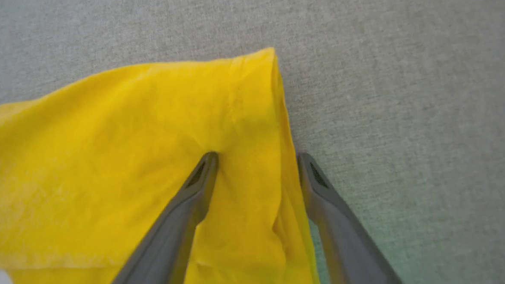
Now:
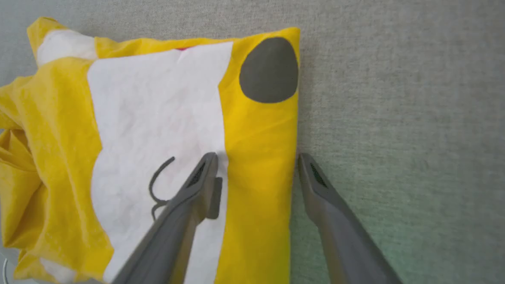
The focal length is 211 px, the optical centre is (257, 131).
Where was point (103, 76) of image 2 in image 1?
out of view
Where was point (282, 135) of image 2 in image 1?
moved
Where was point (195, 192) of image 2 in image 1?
on the gripper
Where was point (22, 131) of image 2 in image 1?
out of view
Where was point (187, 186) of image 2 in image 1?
on the gripper
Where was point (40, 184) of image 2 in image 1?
out of view
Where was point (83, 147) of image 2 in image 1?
out of view
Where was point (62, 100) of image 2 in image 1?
out of view
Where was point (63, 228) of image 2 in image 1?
out of view
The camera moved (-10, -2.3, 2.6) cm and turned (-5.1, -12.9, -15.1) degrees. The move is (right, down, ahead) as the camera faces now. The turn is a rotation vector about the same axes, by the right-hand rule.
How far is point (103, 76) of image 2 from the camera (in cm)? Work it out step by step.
Same point in image 1: out of view, so can't triangulate
Depth ≈ 11.3 cm
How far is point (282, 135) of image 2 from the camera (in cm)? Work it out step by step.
Same point in image 1: it moved, so can't triangulate
Depth ≈ 9.8 cm
